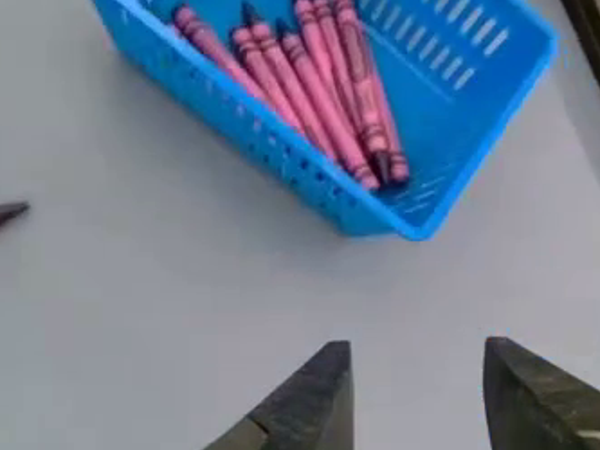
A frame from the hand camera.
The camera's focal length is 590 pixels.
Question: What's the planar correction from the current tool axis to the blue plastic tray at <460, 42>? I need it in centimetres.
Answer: right: 3.3 cm, up: 6.1 cm

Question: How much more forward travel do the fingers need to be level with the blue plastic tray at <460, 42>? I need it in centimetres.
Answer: around 17.7 cm

